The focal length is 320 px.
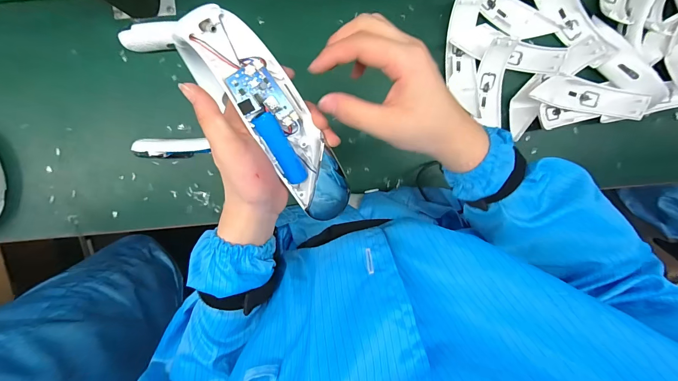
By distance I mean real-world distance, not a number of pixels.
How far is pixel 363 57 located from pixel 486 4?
0.430 metres

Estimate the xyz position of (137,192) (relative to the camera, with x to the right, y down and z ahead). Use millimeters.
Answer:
(-350, 4, 561)

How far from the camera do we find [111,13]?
0.521 metres

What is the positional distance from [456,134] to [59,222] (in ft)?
2.204

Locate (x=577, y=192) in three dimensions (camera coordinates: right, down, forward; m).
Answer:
(0.195, 0.002, 0.263)

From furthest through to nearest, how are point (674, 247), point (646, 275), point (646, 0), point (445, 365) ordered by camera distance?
1. point (674, 247)
2. point (646, 0)
3. point (646, 275)
4. point (445, 365)

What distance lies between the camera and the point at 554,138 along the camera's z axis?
1.850 feet

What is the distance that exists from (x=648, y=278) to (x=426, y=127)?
21.3 centimetres

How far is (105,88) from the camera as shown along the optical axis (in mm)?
541

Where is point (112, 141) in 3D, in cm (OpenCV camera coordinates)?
(-39.0, -8.4, 55.4)

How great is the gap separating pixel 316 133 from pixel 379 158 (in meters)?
0.291

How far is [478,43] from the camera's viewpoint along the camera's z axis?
514 mm

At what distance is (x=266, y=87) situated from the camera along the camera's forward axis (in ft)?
0.824

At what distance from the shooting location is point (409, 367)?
194mm

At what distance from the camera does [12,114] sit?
547 mm

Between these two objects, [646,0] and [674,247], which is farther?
[674,247]

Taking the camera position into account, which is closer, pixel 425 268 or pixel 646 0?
pixel 425 268

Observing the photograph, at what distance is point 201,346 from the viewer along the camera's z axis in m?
0.273

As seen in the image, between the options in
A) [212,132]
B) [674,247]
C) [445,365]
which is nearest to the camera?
[445,365]

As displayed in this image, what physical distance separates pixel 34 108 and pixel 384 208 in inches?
23.96

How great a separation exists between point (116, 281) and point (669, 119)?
1028mm

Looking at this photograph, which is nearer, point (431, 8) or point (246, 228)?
point (246, 228)

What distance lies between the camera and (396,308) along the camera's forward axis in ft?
0.725
